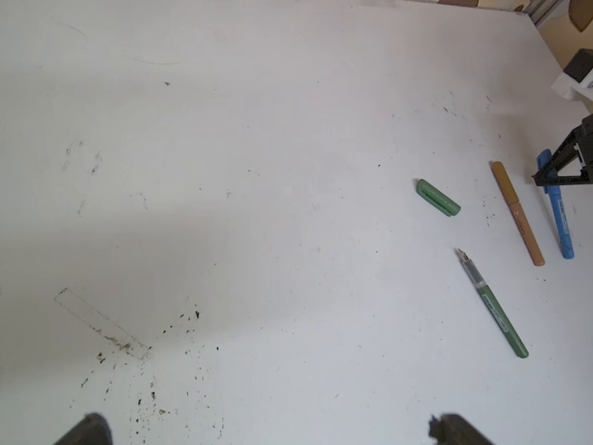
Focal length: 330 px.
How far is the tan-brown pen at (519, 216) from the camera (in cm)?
40.5
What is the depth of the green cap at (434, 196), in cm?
38.9
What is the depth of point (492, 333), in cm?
36.3
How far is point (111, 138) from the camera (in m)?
0.33
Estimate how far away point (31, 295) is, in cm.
26.4
